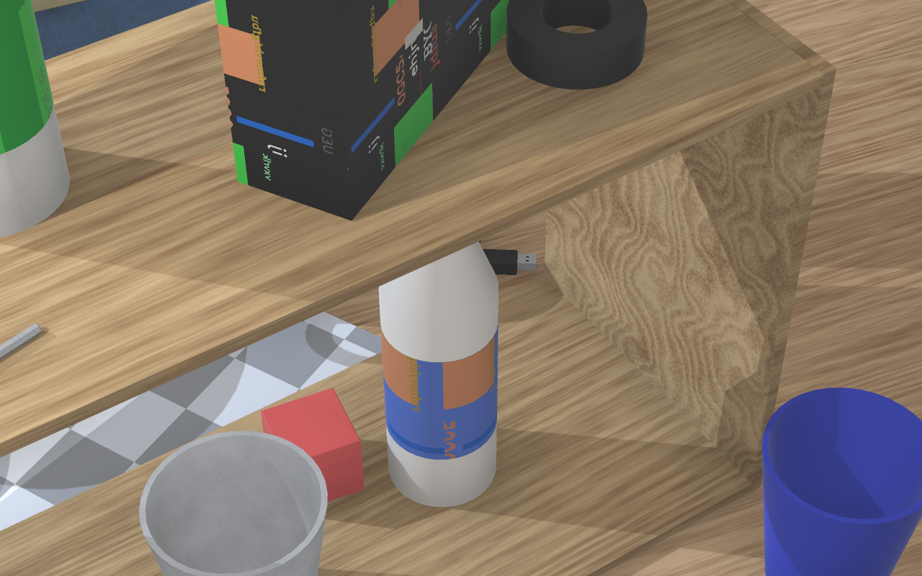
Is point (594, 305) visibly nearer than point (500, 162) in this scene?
No

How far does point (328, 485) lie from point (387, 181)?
277 mm

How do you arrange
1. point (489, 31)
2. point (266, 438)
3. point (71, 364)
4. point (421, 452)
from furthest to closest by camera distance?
point (421, 452), point (266, 438), point (489, 31), point (71, 364)

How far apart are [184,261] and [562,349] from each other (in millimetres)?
392

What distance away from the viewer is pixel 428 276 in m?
0.833

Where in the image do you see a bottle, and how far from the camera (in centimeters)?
(441, 378), 86.8 centimeters

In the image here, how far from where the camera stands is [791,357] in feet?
3.379

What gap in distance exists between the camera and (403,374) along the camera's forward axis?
2.872ft

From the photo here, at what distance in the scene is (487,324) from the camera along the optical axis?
85.9 cm

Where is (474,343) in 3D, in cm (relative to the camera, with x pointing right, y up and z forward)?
(0.7, -2.8, 85.9)

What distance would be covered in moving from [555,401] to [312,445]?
6.08 inches

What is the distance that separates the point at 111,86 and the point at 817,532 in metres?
0.391

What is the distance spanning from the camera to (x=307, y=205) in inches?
27.31

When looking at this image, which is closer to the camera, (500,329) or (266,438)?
(266,438)

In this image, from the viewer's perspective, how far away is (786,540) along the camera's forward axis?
85.8 centimetres

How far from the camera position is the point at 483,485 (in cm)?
94.5

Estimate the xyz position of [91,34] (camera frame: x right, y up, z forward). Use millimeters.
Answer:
(-525, 359, 2461)

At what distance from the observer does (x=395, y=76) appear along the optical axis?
0.681 metres
